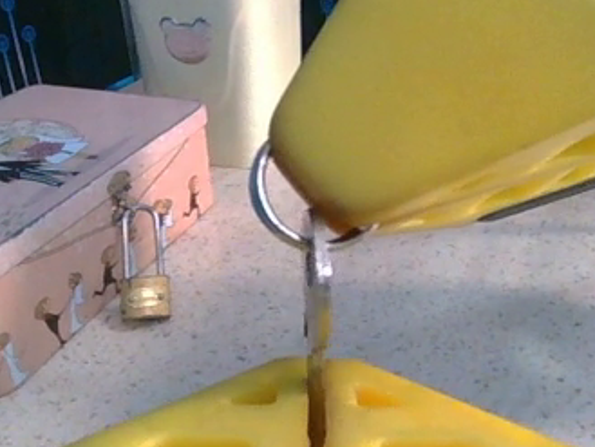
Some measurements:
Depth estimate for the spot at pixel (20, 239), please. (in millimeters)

381mm

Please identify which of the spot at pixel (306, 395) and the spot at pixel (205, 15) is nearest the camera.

the spot at pixel (306, 395)

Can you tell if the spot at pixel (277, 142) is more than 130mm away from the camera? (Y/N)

N

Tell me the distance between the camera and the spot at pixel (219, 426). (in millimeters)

74mm

